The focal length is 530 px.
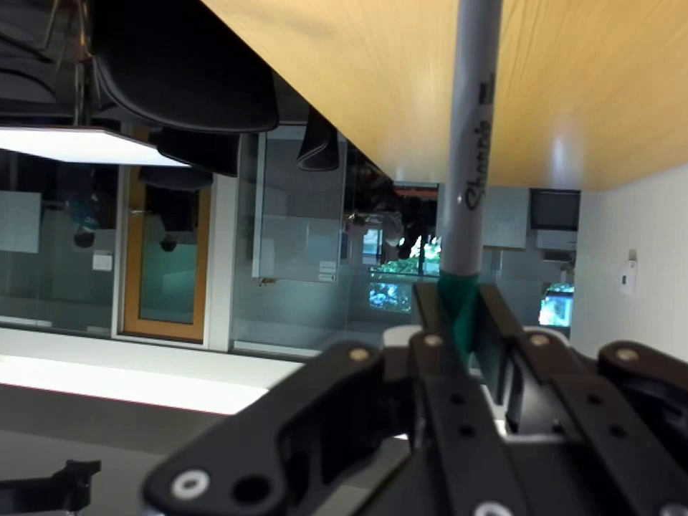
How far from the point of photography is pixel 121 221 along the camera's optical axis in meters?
5.674

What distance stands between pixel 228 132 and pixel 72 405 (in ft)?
10.426

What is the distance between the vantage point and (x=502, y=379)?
0.136 m

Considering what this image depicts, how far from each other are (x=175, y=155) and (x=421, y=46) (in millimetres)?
1197

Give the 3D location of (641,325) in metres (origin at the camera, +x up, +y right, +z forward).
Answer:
(-0.220, 0.976, 1.697)

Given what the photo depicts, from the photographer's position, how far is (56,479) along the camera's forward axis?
513 mm

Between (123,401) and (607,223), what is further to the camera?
(123,401)

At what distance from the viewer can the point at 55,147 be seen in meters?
2.181

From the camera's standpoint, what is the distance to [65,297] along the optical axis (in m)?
5.850

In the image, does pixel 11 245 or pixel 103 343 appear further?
pixel 11 245

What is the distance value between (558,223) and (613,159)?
326.1 centimetres

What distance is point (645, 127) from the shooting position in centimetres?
104.8

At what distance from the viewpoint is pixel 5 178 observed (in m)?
5.866

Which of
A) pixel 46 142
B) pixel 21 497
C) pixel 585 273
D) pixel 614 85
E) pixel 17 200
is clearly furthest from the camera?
pixel 17 200

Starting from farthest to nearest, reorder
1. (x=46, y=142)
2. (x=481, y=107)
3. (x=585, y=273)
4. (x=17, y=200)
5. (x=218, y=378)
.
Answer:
1. (x=17, y=200)
2. (x=218, y=378)
3. (x=585, y=273)
4. (x=46, y=142)
5. (x=481, y=107)

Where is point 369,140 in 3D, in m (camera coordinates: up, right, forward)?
(0.317, 0.069, 1.412)

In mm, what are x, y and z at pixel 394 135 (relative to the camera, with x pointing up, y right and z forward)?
(308, 127, 1316)

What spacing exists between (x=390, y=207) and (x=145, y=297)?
2839 millimetres

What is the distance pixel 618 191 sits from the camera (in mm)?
2081

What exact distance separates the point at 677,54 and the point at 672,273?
1034 mm

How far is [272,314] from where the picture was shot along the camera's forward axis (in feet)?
18.319

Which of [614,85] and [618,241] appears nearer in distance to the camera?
[614,85]
